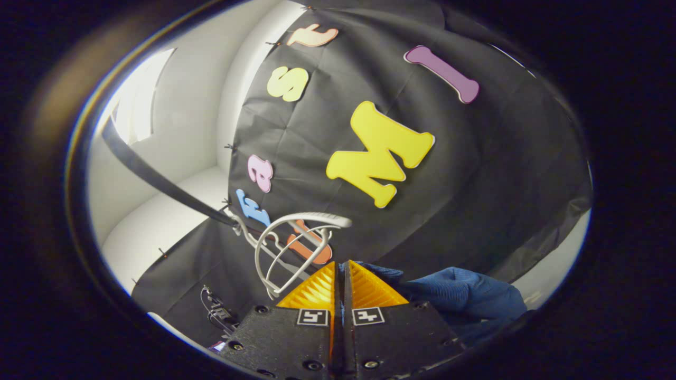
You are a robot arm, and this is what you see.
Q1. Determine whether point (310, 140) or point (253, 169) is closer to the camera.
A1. Point (310, 140) is closer.

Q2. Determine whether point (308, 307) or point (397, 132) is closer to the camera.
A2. Point (308, 307) is closer.

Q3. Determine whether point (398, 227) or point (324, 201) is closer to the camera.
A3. Point (398, 227) is closer.

